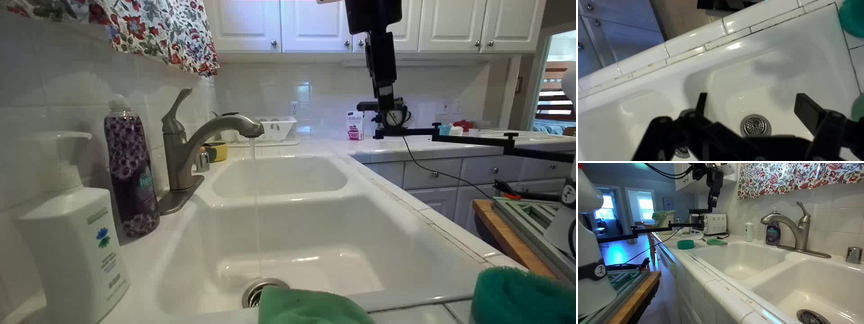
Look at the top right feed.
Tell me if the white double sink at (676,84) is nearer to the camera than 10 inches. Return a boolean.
false
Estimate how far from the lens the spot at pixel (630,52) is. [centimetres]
about 89.6 centimetres
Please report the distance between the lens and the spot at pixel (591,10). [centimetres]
about 74.5 centimetres
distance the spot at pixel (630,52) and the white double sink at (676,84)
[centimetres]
about 61.9 centimetres
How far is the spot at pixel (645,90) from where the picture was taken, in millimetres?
about 449 millimetres
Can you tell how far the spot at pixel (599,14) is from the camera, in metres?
about 0.781 metres
